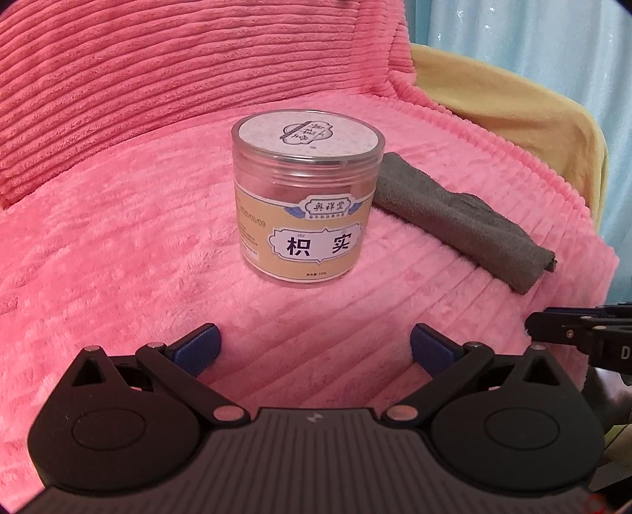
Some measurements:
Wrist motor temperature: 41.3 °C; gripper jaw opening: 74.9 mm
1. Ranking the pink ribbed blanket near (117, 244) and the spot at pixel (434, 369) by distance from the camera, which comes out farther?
the pink ribbed blanket near (117, 244)
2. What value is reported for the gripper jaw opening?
74.9 mm
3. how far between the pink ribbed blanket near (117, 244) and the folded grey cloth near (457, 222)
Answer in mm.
261 millimeters
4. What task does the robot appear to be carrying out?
The robot appears to be approaching a jar with its open gripper, possibly to pick it up.
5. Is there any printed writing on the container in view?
Yes, there is.
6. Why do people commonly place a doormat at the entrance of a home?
A doormat allows people to wipe dirt and moisture from their shoes before entering.
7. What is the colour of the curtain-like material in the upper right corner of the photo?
The curtain-like material is light blue.
